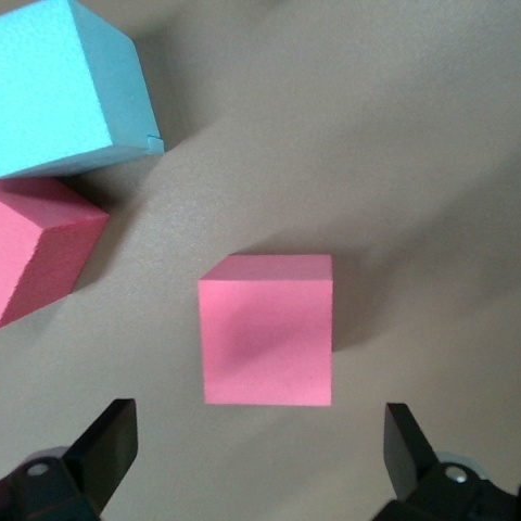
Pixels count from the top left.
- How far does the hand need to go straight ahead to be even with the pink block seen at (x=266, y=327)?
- about 2.7cm
